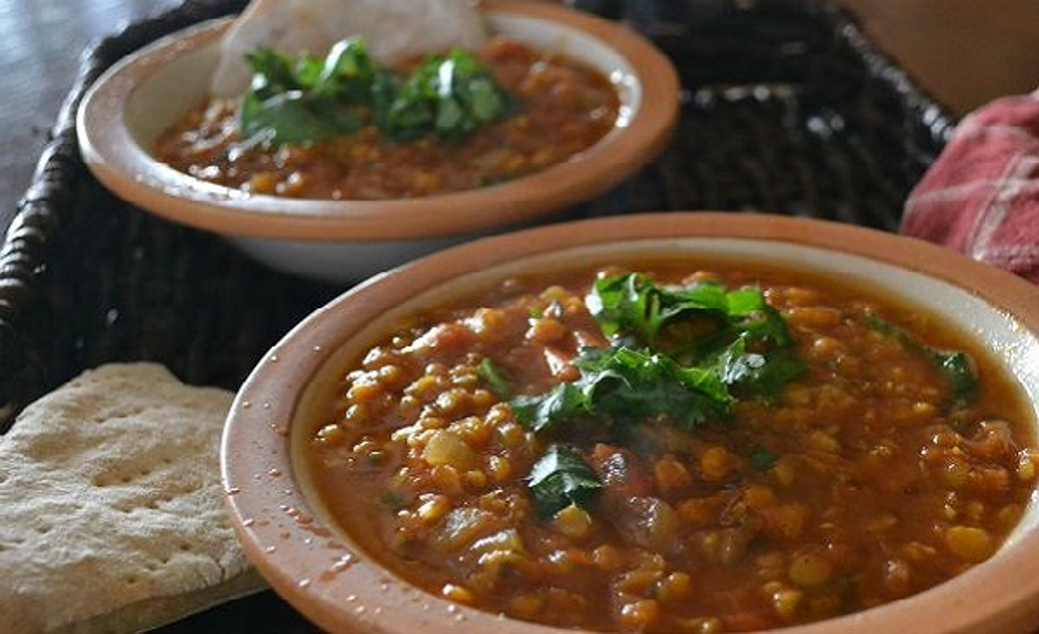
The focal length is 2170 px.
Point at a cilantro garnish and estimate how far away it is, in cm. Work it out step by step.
Pixel: (658, 368)
Opposite edges: (541, 433), (773, 309)
Apparent span = √((773 - 541)² + (433 - 309)²) = 263 px
Actual span ≈ 6.0 cm
Depth = focal length · actual span / apparent span = 2170 · 6.0 / 263 = 49.5 cm
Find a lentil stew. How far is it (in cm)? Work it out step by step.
Pixel: (421, 161)
Opposite edges: (158, 158), (619, 109)
Apparent span = √((619 - 158)² + (158 - 109)²) = 464 px
Actual span ≈ 13.4 cm
Depth = focal length · actual span / apparent span = 2170 · 13.4 / 464 = 62.7 cm
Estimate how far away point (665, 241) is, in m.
0.553
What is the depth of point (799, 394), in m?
0.488
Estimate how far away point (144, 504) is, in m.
0.500
